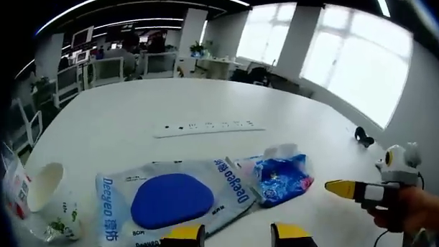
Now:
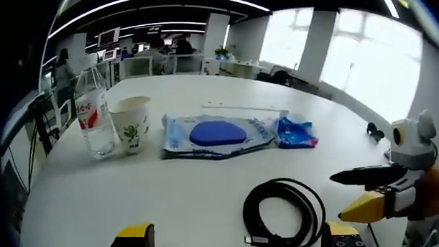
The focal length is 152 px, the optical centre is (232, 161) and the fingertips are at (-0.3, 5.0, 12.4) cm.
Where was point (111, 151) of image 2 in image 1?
[52, 237]
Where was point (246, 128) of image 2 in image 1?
[214, 183]
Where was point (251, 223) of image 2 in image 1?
out of view
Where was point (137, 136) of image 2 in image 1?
[67, 228]
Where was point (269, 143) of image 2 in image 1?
[248, 209]
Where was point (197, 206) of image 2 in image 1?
out of view
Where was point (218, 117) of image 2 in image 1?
[172, 164]
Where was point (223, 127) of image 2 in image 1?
[179, 186]
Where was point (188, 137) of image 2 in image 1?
[130, 215]
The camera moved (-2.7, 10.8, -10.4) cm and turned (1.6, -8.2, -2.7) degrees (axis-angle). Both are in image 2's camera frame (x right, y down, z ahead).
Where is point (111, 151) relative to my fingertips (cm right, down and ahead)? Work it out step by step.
Match in image 1: (52, 237)
Lens distortion: too large to triangulate
Estimated depth ≈ 20.8 cm
Right of the camera ≈ -21.7 cm
Down from the camera ≈ -1.7 cm
Offset = (right, down, depth) − fingertips = (-21.7, -1.7, 20.8) − (-0.3, 5.0, 12.4) = (-21.4, -6.7, 8.4) cm
Would the fingertips close on that exact spot? no
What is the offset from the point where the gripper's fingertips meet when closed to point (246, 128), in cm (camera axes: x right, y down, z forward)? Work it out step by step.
Match in image 1: (214, 183)
Lens distortion: small
Corrected for the turn = (214, 183) rotated by (-1.6, 8.2, 2.7) degrees = (235, 187)
Disparity in y = 187 − 128 = 59 px
Pixels from centre = 187 − 161 = 26 px
Depth = (focal length × move down − pixels from centre × move ahead) ÷ disparity = (152 × 10.8 − 26 × (-10.4)) ÷ 59 = (1641.6 − (-270.4)) ÷ 59 = 1912 ÷ 59 = 32.4 cm
Right of the camera ≈ 3.0 cm
Down from the camera ≈ -7.2 cm
Offset = (right, down, depth) − fingertips = (3.0, -7.2, 32.4) − (-0.3, 5.0, 12.4) = (3.3, -12.2, 20.0) cm
Would the fingertips close on that exact spot? no
